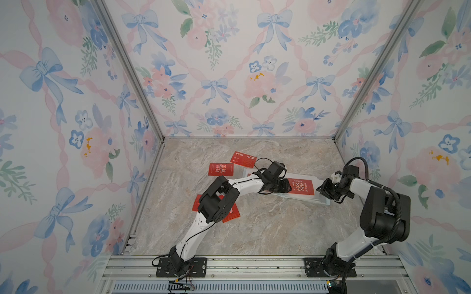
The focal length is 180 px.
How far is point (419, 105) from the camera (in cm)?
69.6
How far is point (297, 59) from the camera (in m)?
0.89
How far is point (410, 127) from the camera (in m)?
0.73
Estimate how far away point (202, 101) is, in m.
1.06
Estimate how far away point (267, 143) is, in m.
1.20
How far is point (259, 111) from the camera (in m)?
1.11
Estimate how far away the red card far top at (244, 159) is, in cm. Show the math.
Actual size ≈ 14.2 cm
Opposite edges: (232, 156), (255, 162)
Size in pixels = sqrt((255 - 232)^2 + (162 - 156)^2) = 24 px
Depth = focal length * actual size / size in pixels = 180 * 14.2 / 24 = 106.5 cm
